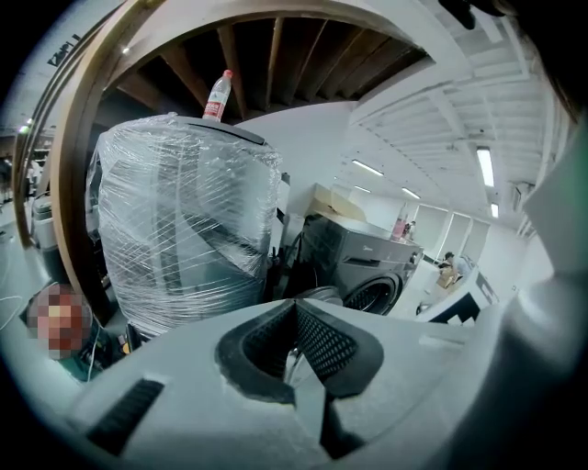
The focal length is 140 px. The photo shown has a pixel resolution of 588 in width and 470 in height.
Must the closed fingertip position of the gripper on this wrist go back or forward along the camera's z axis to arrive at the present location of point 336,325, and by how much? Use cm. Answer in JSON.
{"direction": "back", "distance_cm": 4.1}

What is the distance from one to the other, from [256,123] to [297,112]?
516mm

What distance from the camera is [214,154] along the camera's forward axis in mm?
296

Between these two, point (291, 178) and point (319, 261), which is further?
point (291, 178)

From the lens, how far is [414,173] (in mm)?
3095

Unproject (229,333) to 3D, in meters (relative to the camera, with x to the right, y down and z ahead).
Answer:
(-0.035, 0.056, 0.062)

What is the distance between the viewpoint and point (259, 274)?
0.490 m

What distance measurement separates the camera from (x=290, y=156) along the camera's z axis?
160.0 cm

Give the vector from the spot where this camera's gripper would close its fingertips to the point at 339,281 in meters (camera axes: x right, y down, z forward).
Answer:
(0.178, 0.150, 0.419)

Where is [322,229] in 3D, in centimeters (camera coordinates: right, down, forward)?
(14.7, -0.6, 68.1)

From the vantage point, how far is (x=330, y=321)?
7.4 centimetres

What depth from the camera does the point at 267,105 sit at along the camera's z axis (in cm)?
117.2

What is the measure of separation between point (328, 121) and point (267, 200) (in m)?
1.825

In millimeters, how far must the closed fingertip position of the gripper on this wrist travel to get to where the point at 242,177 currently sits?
345

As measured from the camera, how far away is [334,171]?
1.836 m

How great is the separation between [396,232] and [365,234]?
39.9 cm

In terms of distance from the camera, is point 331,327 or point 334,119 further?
point 334,119

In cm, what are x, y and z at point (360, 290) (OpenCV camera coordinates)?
(30.7, 27.2, 57.2)

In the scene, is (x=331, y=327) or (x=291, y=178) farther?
(x=291, y=178)

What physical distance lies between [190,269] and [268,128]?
66.67 inches

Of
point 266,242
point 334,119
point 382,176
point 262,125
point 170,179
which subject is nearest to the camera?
point 170,179

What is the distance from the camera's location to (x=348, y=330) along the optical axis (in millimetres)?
63

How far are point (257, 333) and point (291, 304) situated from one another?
35 mm

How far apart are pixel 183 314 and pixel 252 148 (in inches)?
23.11

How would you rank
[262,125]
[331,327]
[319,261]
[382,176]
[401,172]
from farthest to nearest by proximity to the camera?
[382,176] → [401,172] → [262,125] → [319,261] → [331,327]

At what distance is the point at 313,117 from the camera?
1473mm

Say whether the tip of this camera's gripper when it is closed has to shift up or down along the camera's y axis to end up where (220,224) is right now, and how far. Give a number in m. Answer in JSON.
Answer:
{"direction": "up", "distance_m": 0.072}
